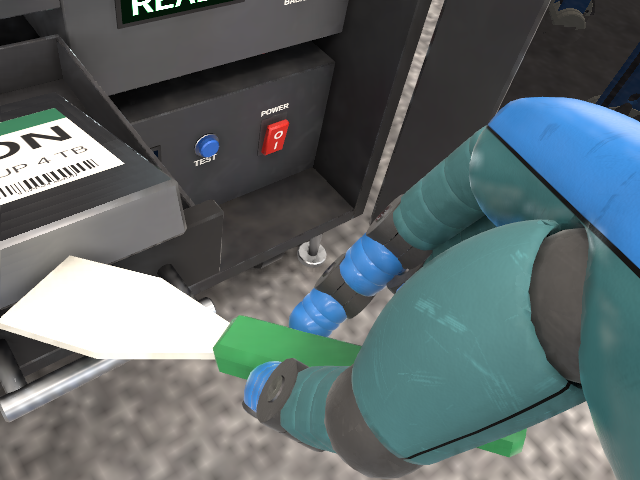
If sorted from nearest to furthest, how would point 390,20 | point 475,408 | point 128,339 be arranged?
point 475,408, point 128,339, point 390,20

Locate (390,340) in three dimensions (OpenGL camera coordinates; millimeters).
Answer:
(11, -16, -97)

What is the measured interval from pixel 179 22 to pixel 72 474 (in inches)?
14.59

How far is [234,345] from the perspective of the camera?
0.578 feet

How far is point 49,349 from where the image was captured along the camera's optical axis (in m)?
0.263

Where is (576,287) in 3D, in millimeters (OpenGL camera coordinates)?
(34, -6, -79)

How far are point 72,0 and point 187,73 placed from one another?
0.105m

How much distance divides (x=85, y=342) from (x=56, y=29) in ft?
0.884

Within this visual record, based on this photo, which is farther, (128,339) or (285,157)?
(285,157)

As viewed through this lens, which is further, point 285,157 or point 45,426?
point 285,157

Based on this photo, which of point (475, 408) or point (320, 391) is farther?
point (320, 391)

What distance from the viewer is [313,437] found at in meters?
0.124

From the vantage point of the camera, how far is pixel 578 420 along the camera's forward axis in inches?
24.06

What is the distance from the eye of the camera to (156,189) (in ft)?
0.771

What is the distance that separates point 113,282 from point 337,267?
0.085m

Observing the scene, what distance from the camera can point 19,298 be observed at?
0.713 feet

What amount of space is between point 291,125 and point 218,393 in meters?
0.262

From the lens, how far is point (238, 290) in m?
0.645

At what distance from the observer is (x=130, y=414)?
53.9 centimetres

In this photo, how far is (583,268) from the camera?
79mm

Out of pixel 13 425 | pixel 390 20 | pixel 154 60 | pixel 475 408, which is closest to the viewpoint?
pixel 475 408

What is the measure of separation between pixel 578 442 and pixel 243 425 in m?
0.330

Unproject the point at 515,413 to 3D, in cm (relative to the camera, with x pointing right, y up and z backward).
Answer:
(2.9, -2.5, -8.8)
